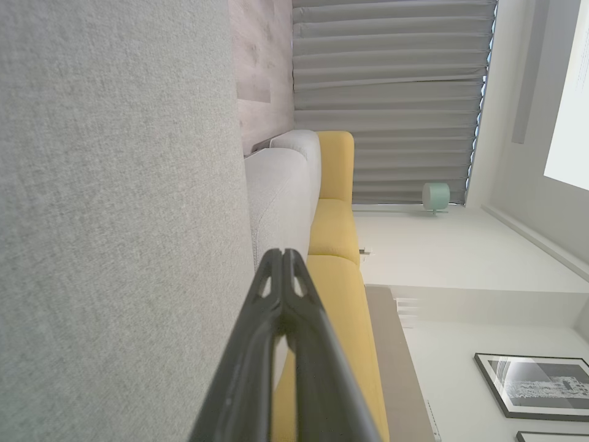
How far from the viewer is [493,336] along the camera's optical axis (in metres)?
1.91

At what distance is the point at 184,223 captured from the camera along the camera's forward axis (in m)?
0.21

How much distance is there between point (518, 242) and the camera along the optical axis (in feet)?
8.99

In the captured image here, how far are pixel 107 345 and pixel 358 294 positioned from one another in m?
1.41

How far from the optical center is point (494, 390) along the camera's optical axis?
1.50 meters

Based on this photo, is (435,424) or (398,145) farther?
(398,145)

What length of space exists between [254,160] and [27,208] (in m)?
1.13

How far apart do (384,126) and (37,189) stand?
383.4 centimetres

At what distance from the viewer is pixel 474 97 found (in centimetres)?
338.8

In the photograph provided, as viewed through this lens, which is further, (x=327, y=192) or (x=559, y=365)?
(x=327, y=192)

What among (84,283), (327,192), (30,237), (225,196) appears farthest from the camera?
(327,192)

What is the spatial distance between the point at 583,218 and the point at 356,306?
225.8cm

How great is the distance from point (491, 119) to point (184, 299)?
401.1 cm

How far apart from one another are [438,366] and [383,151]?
262.6 centimetres

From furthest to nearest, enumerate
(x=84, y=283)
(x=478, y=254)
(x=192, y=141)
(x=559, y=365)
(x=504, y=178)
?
(x=504, y=178) > (x=478, y=254) > (x=559, y=365) > (x=192, y=141) > (x=84, y=283)

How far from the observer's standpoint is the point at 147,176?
0.17 metres

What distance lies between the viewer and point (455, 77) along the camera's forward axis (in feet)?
10.98

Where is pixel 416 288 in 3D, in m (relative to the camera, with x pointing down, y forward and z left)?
(0.457, 2.045, -0.822)

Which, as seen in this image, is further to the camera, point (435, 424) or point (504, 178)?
point (504, 178)

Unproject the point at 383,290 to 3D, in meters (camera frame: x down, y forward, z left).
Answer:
(0.470, 2.042, -0.603)

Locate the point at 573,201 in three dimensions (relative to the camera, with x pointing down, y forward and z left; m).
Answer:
(-0.158, 2.466, -2.272)

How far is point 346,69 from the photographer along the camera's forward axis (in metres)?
3.43

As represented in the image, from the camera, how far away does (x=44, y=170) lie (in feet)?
0.36
